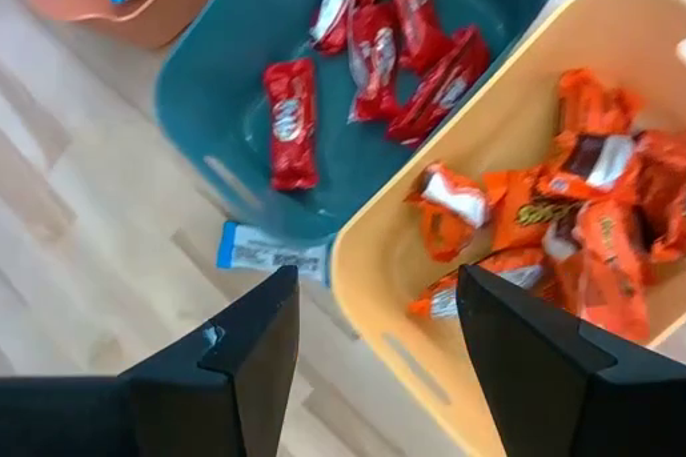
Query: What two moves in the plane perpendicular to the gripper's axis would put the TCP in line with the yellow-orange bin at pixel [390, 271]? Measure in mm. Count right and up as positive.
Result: (15, -73)
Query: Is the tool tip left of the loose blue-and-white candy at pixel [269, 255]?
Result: No
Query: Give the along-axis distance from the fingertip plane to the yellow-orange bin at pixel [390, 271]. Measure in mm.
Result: 147
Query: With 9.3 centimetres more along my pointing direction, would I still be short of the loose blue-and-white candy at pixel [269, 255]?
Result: Yes
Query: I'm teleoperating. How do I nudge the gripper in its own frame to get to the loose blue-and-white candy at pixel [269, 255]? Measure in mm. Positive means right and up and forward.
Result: (-64, -72, 167)
